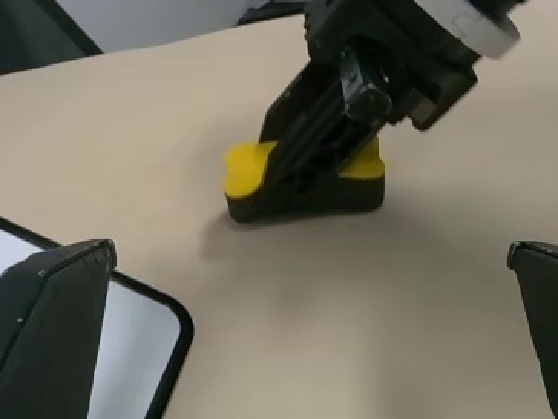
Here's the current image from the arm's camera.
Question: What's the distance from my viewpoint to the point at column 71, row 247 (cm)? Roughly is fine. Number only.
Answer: 9

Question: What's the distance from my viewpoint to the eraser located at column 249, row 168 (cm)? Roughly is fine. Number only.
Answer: 28

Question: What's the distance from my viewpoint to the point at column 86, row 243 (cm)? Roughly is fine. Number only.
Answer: 10

